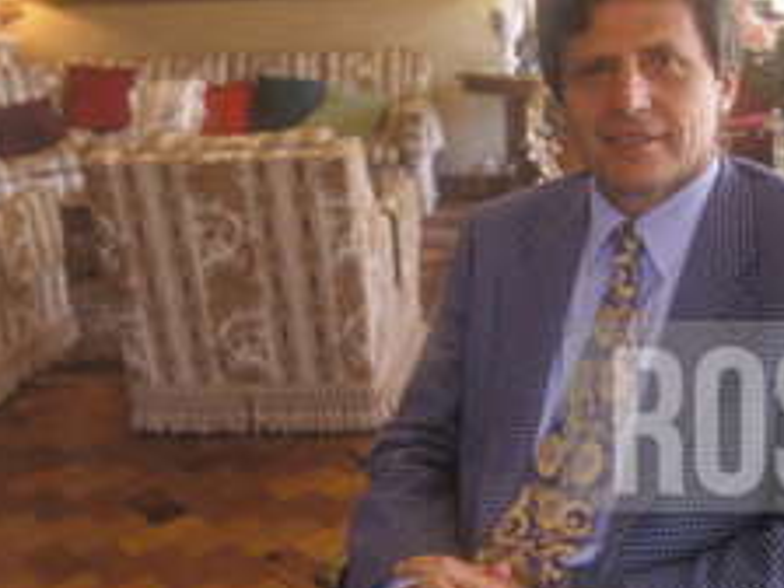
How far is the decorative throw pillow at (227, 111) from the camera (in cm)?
584.0
